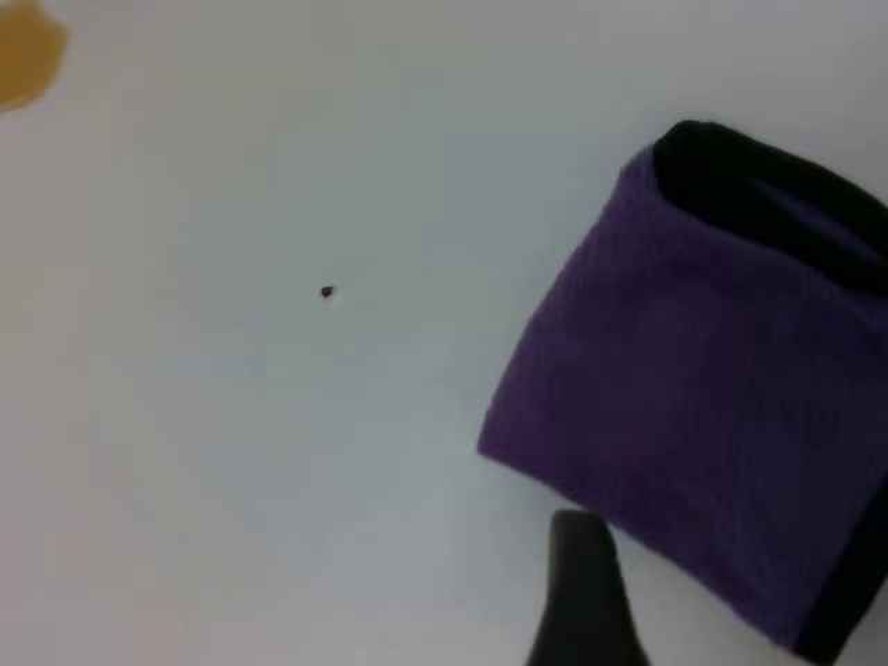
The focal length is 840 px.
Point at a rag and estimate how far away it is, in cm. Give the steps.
Location: (708, 389)
Opposite edges: (648, 545), (867, 194)
Size in pixels = sqrt((867 - 648)^2 + (545 - 194)^2) = 414 px
Actual size ≈ 11.3 cm
Distance = focal length * actual size / size in pixels = 840 * 11.3 / 414 = 22.9 cm
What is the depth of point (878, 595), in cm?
22.0
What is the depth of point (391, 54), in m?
0.27
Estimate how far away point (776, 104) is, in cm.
24.7
